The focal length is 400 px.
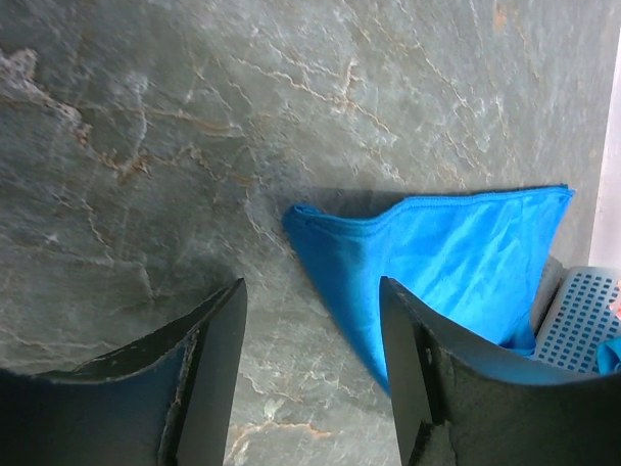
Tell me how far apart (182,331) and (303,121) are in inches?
3.61

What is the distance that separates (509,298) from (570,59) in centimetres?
24.1

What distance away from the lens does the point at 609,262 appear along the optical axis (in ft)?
2.61

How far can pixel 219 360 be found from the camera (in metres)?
0.11

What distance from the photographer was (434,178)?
0.24 m

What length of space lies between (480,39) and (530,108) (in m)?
0.12

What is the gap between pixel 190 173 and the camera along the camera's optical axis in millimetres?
126

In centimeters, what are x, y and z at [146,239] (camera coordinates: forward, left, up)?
(12.2, 5.0, -0.2)

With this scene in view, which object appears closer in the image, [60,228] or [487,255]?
[60,228]

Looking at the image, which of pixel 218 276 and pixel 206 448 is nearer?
pixel 206 448

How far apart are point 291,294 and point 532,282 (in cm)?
41.2

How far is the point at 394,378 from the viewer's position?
121 mm

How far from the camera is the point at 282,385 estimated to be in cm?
19.0

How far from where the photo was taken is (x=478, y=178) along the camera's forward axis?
28.4 centimetres

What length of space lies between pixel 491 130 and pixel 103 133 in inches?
9.98

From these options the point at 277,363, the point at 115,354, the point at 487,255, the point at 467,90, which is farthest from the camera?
the point at 487,255

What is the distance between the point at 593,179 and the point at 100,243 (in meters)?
0.69

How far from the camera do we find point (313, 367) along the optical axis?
0.20 metres

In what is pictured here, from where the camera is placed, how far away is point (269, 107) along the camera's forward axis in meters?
0.14

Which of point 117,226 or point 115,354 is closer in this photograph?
point 115,354

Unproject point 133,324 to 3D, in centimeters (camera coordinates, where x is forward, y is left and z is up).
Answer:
(12.6, 5.6, -2.9)

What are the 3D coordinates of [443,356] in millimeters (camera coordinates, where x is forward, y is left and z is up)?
(79, -26, -24)

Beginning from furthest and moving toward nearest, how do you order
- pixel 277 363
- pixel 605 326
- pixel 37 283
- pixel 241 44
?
pixel 605 326, pixel 277 363, pixel 241 44, pixel 37 283
